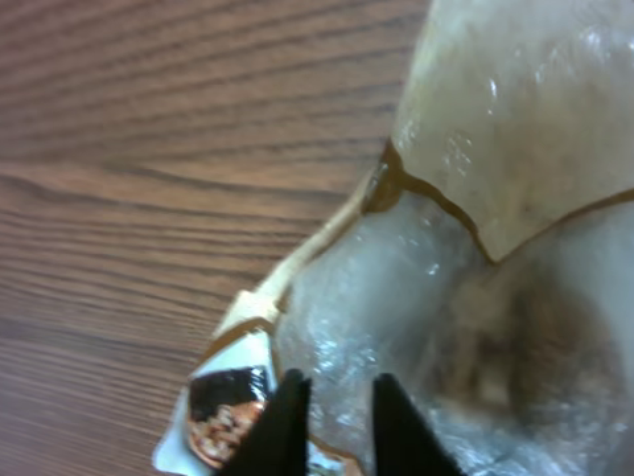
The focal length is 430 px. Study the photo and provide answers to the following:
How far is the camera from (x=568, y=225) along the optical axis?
0.109 metres

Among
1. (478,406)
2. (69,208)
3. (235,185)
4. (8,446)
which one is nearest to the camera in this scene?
(478,406)

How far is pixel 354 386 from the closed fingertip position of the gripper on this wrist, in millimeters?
51

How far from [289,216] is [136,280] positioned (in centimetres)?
7.4

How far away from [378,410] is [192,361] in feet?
0.383

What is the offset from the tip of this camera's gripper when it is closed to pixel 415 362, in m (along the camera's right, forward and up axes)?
(0.023, 0.038, -0.005)

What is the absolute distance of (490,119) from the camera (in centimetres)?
11.1

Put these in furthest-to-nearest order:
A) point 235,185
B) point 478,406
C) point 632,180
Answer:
point 235,185, point 478,406, point 632,180

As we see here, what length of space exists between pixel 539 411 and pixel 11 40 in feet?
0.754

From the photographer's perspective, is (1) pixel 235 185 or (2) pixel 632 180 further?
(1) pixel 235 185

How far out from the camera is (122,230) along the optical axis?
0.174m

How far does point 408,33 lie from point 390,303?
0.258 ft

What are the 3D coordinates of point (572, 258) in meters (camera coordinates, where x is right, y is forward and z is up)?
(0.069, 0.110, -0.006)

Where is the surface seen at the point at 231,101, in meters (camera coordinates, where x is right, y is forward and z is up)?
(-0.028, 0.143, 0.045)

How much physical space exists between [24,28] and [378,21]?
13.9 centimetres

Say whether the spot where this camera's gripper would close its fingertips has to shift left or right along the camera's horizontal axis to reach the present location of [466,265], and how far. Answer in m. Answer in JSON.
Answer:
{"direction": "right", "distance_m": 0.036}

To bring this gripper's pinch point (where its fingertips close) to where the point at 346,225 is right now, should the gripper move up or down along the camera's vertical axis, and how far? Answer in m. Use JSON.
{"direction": "up", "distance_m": 0.038}

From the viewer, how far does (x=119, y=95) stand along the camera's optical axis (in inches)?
6.30

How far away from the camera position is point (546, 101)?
0.105 meters

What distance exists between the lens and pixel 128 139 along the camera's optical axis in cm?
16.3

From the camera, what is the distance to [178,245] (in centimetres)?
16.4

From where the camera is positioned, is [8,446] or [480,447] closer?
[480,447]

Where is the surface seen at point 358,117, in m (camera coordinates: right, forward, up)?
(0.013, 0.127, 0.036)

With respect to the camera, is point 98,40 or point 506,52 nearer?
point 506,52

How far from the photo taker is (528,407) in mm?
121

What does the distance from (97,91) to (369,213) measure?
112 mm

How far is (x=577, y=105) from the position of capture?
102 mm
